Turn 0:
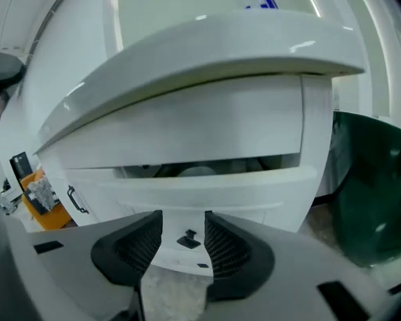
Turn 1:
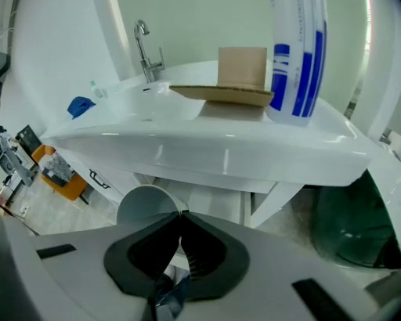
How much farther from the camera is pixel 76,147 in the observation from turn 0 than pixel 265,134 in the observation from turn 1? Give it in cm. 9.5 centimetres
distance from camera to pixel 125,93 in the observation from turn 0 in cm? 9.0 centimetres
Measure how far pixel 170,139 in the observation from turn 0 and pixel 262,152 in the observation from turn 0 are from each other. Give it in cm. 11.7 centimetres
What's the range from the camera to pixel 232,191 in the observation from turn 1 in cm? 35.1 centimetres
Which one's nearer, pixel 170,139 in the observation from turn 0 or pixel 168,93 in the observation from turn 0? pixel 168,93 in the observation from turn 0
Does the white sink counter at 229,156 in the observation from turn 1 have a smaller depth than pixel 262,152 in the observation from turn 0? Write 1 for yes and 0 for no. 1
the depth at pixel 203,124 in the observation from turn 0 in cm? 13.4 centimetres
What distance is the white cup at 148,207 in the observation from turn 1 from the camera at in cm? 12.7 centimetres
